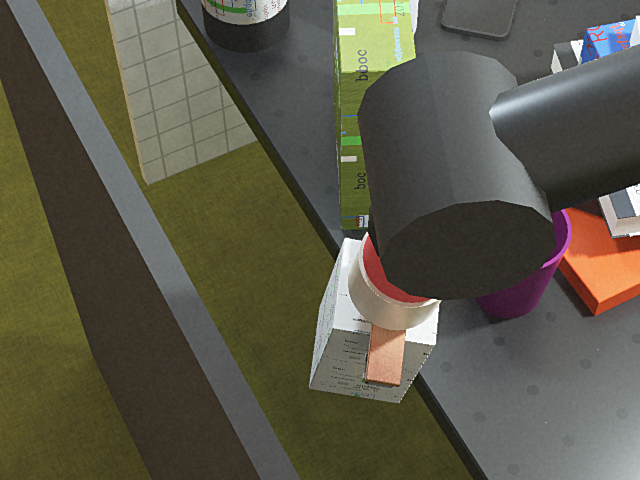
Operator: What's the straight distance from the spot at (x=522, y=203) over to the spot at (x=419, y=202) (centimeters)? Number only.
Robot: 5.1
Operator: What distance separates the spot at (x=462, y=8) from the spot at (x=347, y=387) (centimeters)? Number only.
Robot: 50.0
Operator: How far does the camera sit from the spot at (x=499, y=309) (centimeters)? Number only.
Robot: 107.2
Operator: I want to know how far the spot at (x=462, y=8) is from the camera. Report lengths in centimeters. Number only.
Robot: 128.3
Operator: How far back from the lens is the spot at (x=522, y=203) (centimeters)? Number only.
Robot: 62.6
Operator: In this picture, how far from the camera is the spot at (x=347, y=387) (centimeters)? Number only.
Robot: 94.3
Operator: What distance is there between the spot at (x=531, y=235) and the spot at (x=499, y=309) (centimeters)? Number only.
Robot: 43.1
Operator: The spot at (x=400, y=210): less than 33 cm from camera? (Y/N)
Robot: N.
